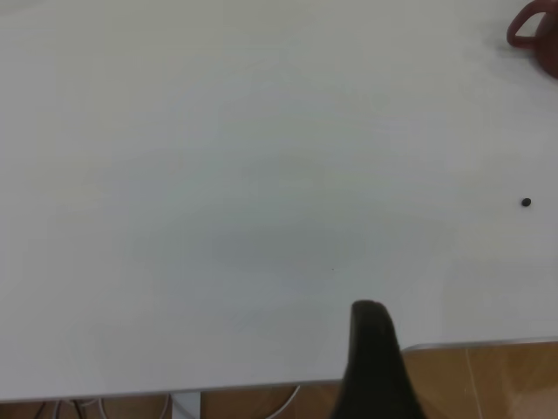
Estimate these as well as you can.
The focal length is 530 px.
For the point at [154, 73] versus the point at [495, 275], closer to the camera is the point at [495, 275].
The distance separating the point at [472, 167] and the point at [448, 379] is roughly 0.74 meters.
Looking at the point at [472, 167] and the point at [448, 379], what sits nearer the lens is the point at [472, 167].
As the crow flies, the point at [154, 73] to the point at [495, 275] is 0.41 meters.
